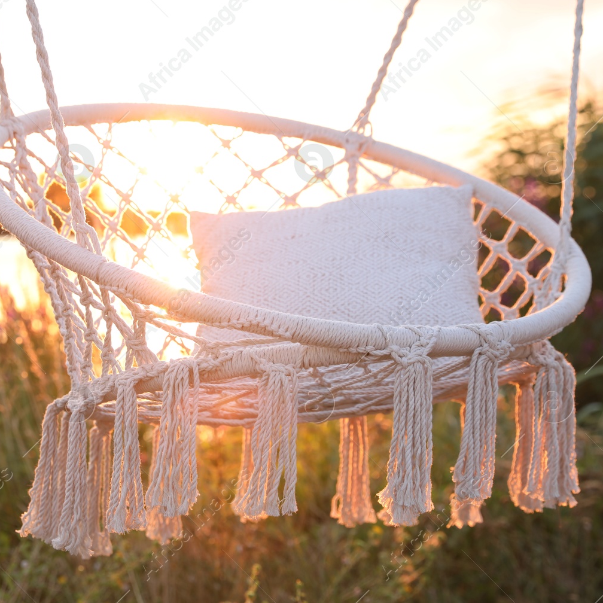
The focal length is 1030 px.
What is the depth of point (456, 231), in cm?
152.0
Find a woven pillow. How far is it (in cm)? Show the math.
Location: (346, 258)
Opposite edges: (200, 263), (475, 255)
Size in the image = √((475 - 200)² + (263 - 255)²) = 275 px
Real size ≈ 39.6 cm
Depth = focal length · real size / size in the image = 1030 · 39.6 / 275 = 148.3 cm
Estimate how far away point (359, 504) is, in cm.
148.5
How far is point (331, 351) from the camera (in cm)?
114.9
